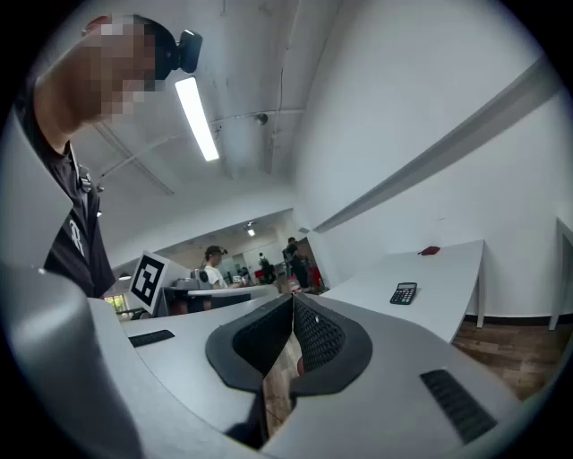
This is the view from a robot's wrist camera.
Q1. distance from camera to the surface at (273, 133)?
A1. Along the camera's viewing axis, the surface at (273, 133) is 1.620 m out.

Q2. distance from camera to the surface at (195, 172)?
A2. Along the camera's viewing axis, the surface at (195, 172) is 1.974 m out.

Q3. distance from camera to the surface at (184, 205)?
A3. Along the camera's viewing axis, the surface at (184, 205) is 2.092 m out.

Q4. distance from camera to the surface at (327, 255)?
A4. Along the camera's viewing axis, the surface at (327, 255) is 2.322 m out.

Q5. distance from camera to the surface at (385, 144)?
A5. Along the camera's viewing axis, the surface at (385, 144) is 0.733 m out.

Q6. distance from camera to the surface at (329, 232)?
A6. Along the camera's viewing axis, the surface at (329, 232) is 2.100 m out.

